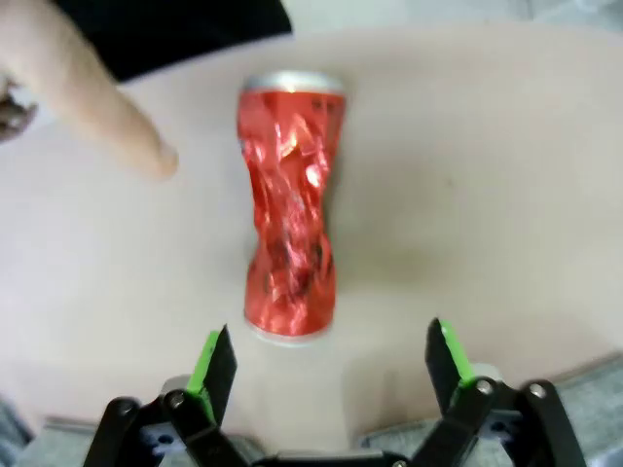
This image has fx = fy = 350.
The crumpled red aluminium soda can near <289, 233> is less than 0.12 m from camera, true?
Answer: no
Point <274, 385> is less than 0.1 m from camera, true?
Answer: no
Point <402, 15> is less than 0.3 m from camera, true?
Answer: yes
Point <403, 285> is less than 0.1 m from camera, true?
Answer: no
